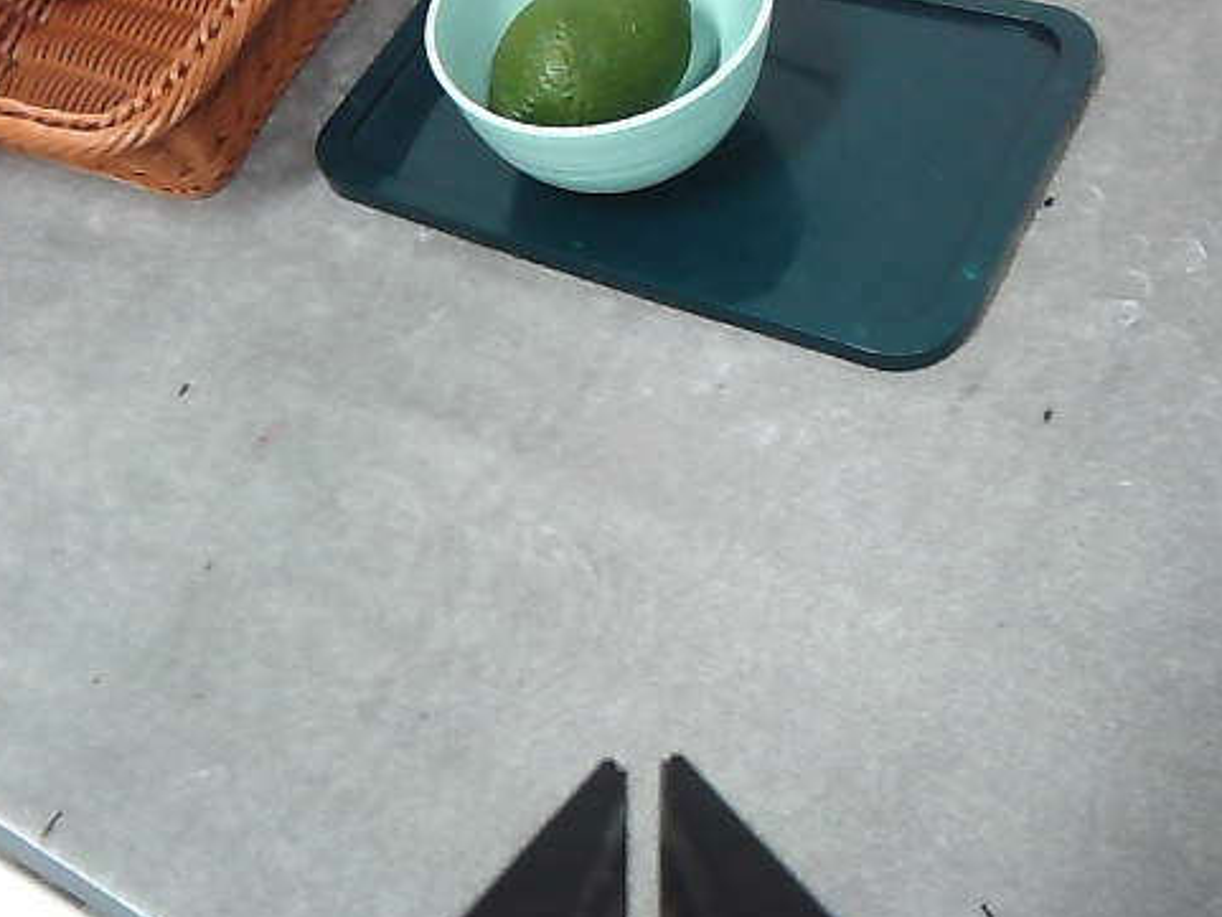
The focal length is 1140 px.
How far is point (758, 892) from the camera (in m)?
0.091
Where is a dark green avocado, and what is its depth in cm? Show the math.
Position in the image: (595, 46)
Endpoints: (499, 44), (689, 44)
Apparent span = 689 - 499 = 190 px
True span ≈ 6.6 cm
Depth = focal length × true span / apparent span = 1140 × 6.6 / 190 = 39.6 cm
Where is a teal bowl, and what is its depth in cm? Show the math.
Position in the image: (483, 13)
Endpoints: (425, 55), (763, 55)
Apparent span = 763 - 425 = 338 px
True span ≈ 11.3 cm
Depth = focal length × true span / apparent span = 1140 × 11.3 / 338 = 38.1 cm
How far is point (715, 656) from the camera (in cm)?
34.0
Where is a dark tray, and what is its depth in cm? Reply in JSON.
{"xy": [898, 146], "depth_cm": 41.2}
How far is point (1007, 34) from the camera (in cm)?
42.6
